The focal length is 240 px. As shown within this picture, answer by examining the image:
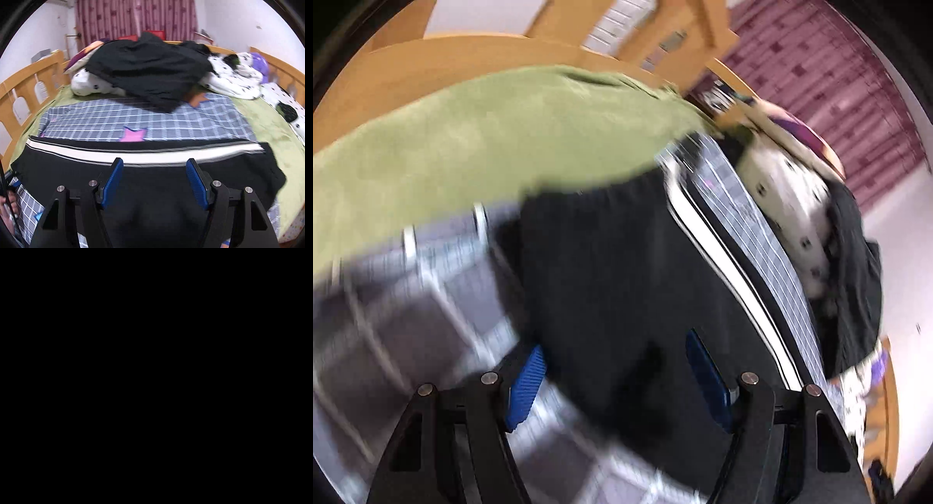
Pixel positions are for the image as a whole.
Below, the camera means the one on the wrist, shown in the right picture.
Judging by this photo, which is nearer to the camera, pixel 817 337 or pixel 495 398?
pixel 495 398

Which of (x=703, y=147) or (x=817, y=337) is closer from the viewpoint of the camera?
(x=703, y=147)

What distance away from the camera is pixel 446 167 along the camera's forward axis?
10.6 cm

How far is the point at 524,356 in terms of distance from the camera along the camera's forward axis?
0.280 feet

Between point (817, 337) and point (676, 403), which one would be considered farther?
point (817, 337)

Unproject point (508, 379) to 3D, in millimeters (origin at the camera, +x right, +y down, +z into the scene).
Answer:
(-38, 38, 70)

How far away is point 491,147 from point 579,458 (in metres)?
0.197

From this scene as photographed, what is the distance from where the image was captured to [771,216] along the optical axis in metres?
0.484

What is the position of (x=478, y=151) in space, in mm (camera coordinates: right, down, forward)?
(-97, -81, 128)

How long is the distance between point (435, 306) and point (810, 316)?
25.98 inches

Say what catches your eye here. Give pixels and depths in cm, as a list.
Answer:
- mattress (468, 135): 12.7 cm
- pants (624, 272): 14.1 cm

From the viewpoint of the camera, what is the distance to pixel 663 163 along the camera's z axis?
7.80 inches

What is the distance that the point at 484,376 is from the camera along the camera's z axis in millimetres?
70

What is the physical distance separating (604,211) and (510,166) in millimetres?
75

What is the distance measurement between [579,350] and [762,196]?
0.558 meters

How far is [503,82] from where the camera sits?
174 millimetres

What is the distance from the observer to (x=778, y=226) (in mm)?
482

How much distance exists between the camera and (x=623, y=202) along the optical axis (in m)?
0.163
